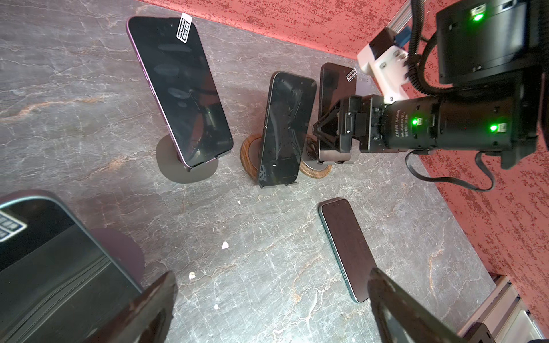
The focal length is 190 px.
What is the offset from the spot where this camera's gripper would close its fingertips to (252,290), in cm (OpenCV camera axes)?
(-2.5, 9.1, 14.9)

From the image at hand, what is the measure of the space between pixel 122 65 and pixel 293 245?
0.378 meters

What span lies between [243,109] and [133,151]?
19.2cm

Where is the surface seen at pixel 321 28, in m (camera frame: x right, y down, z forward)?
(0.150, -0.402, 0.587)

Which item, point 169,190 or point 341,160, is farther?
point 341,160

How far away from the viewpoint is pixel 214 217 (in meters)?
0.264

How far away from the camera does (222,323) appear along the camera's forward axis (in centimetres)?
21.7

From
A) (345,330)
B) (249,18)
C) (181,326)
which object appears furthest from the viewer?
(249,18)

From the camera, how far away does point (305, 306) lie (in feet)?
0.857

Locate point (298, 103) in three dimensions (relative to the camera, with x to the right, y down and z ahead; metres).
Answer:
(0.035, -0.084, 0.262)

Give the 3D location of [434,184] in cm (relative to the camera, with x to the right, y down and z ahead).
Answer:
(44.9, 3.7, 53.6)

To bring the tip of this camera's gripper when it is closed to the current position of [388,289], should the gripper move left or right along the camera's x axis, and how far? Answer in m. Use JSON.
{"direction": "right", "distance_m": 0.048}

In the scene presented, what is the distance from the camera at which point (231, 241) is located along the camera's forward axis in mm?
259

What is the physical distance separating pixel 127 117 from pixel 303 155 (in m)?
0.285

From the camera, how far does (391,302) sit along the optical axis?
0.250ft

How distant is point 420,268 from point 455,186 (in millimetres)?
317

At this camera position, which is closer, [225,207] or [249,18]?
[225,207]

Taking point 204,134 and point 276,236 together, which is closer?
point 204,134

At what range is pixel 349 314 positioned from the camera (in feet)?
0.919

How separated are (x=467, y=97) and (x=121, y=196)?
1.229 ft

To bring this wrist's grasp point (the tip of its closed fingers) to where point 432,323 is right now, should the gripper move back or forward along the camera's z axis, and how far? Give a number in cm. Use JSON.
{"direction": "back", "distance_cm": 3.2}

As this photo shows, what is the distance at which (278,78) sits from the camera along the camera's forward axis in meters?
0.234

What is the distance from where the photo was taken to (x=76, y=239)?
0.115 m

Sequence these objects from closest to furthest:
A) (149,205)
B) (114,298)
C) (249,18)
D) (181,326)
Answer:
(114,298), (181,326), (149,205), (249,18)

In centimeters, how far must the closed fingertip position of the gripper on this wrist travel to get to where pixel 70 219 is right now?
11.6

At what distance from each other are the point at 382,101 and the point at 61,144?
389mm

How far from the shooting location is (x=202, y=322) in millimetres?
211
